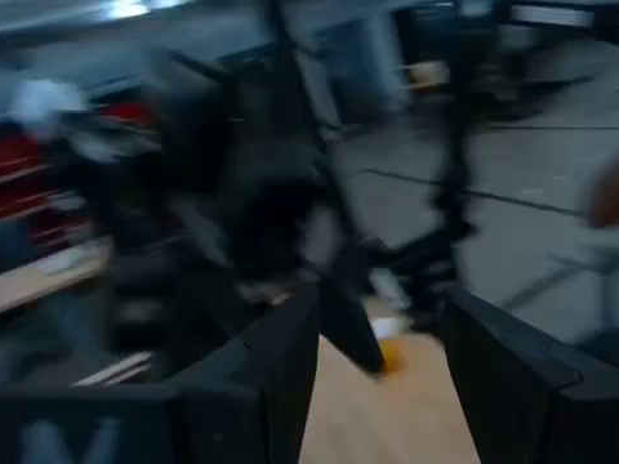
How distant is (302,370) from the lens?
0.270 feet

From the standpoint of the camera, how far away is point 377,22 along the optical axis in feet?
17.755

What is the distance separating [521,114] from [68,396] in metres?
5.507

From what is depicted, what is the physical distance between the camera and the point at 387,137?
18.763 feet

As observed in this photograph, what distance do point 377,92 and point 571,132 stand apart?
2.537m

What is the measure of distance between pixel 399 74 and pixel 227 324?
5932 mm

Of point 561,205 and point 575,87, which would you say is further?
point 575,87

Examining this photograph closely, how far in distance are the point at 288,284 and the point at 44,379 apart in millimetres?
3400

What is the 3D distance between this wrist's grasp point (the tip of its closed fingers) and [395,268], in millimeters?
734

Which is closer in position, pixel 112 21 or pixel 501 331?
pixel 501 331

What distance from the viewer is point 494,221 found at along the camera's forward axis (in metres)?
2.855

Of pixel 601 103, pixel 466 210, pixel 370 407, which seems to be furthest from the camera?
pixel 601 103

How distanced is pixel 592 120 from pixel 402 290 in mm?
4341

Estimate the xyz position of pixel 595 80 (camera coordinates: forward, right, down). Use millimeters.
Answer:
(4844, 3549, -1889)

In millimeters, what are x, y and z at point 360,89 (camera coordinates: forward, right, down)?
(5606, 698, -1923)

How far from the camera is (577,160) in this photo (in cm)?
334.9

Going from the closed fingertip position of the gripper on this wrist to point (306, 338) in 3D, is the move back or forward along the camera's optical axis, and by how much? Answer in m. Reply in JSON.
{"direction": "back", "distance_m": 0.025}

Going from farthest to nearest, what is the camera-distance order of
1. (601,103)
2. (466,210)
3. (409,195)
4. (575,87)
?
(575,87) > (601,103) > (409,195) > (466,210)

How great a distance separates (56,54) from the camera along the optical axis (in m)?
4.637

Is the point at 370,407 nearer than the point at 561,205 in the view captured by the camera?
Yes

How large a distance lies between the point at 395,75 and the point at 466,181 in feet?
17.338

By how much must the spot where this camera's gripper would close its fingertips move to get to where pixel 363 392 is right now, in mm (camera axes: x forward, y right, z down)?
(458, 53, 201)

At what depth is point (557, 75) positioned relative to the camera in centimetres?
491.0

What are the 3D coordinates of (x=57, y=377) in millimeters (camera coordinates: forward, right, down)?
(2964, -1691, 981)

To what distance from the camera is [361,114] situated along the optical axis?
5.687 meters

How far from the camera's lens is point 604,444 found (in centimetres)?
4.7

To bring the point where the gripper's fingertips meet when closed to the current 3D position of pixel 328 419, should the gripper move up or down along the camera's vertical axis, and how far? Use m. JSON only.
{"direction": "down", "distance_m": 0.225}
